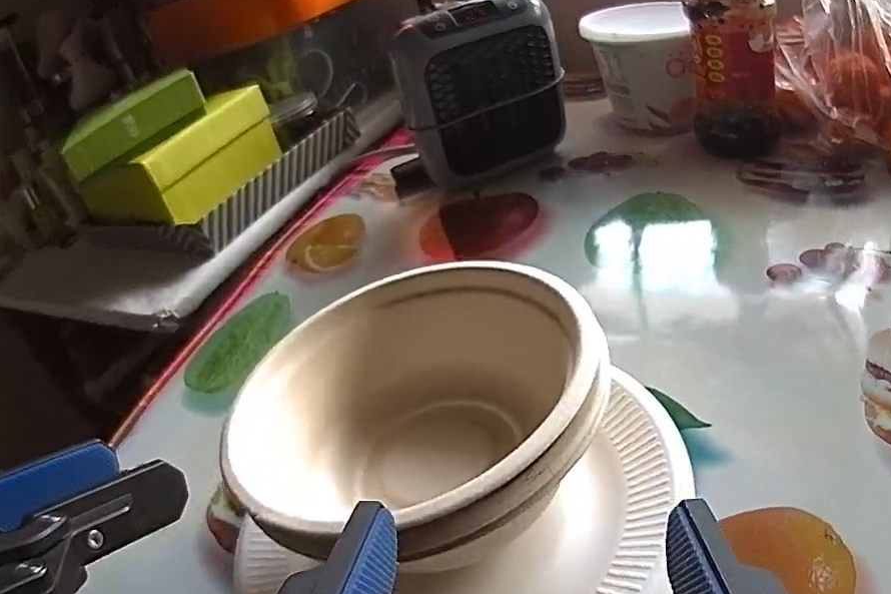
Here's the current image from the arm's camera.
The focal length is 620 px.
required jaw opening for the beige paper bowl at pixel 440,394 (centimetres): 11.8
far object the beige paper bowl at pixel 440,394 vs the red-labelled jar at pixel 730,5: red-labelled jar
